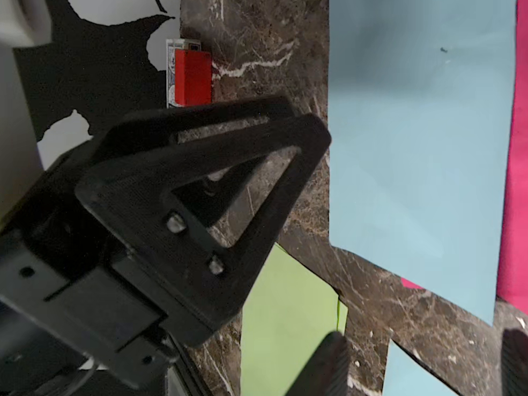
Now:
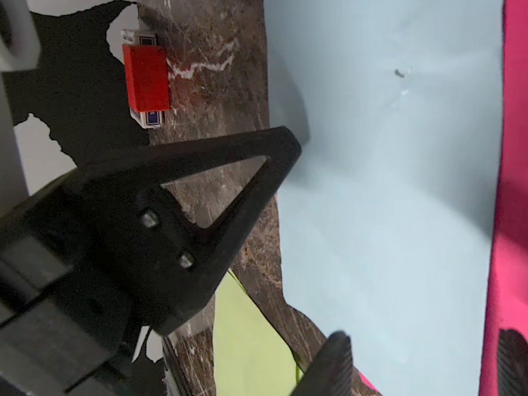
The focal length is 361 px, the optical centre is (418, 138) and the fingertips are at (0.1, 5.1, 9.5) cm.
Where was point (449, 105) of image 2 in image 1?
[478, 69]
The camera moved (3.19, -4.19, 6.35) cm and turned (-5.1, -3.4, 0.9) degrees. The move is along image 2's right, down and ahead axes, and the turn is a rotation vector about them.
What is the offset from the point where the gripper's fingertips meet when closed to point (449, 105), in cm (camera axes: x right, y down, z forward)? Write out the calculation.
In image 1: (478, 69)
Lens distortion: small
Corrected for the turn = (478, 69) rotated by (5.1, 3.4, -0.9) degrees = (500, 33)
Disparity in y = 33 - 105 = -72 px
Pixels from centre = 33 - 138 = -105 px
Depth = (focal length * move down - pixels from centre * move ahead) / disparity = (361 * (-4.19) - (-105) * 6.35) / (-72) = (-1512.59 - (-666.75)) / (-72) = -845.84 / (-72) = 11.7 cm
Right of the camera = (x - centre x) * depth / focal length = (449 - 418) * 11.7 / 361 = 1.0 cm
Down from the camera = (y - centre y) * depth / focal length = (105 - 138) * 11.7 / 361 = -1.1 cm
Offset = (right, down, depth) - fingertips = (1.0, -1.1, 11.7) - (0.1, 5.1, 9.5) = (0.9, -6.2, 2.2) cm
If I closed now, would that point be between the fingertips? no
